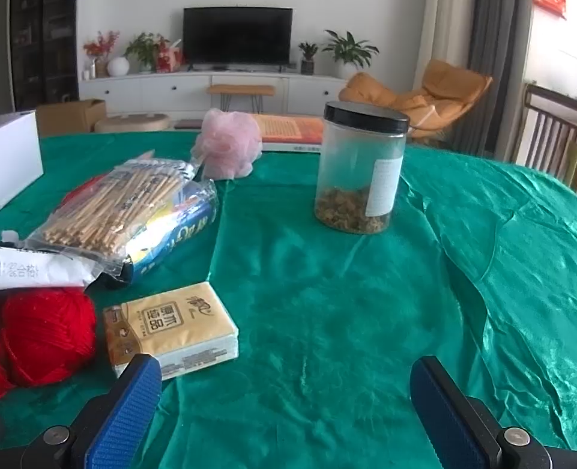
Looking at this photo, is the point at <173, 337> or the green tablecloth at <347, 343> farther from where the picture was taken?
the green tablecloth
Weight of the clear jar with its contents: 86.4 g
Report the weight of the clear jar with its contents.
The clear jar with its contents weighs 86.4 g.
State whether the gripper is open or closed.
It is open.
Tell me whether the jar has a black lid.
Yes, it does.
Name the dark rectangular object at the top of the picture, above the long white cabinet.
It is a television.
